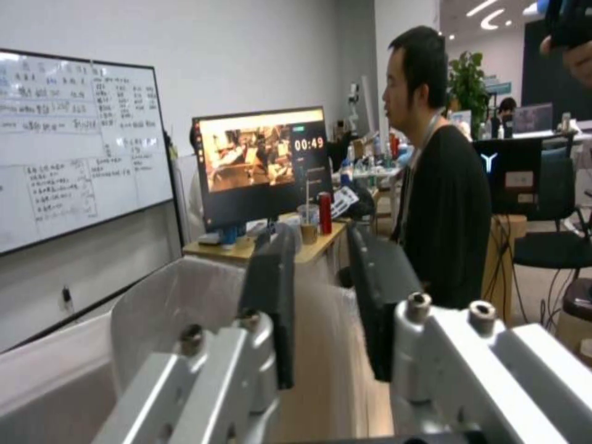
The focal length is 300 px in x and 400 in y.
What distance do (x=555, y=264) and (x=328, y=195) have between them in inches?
51.61

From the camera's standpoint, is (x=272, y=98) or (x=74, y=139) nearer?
(x=74, y=139)

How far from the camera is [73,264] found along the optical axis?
2.30 m

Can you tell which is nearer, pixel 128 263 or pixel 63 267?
pixel 63 267

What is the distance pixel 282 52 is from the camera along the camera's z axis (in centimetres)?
429.2

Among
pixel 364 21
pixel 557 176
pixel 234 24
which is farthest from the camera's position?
pixel 364 21

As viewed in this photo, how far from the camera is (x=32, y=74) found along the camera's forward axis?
73.37 inches

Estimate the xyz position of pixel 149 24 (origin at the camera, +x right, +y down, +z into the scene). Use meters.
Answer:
(-1.299, -1.333, 2.624)

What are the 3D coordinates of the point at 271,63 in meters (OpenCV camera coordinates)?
(-0.337, -1.663, 4.093)

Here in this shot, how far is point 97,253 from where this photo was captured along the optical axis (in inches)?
96.16

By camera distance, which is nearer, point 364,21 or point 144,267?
point 144,267

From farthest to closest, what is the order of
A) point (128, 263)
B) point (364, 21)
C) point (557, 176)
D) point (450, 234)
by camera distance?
point (364, 21)
point (128, 263)
point (557, 176)
point (450, 234)

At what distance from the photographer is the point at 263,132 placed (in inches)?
51.82

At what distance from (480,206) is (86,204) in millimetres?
2435

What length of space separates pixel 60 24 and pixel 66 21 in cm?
5.1

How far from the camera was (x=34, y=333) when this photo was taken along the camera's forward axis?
210.2cm

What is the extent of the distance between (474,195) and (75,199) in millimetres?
2417

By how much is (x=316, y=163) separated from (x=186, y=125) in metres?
2.06

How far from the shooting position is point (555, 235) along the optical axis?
1.88 metres

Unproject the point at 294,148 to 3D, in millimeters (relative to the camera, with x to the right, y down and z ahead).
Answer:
(-8, -258, 1356)

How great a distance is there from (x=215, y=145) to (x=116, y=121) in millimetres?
1555

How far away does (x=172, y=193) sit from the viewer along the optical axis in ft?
9.34

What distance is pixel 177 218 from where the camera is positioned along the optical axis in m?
2.96
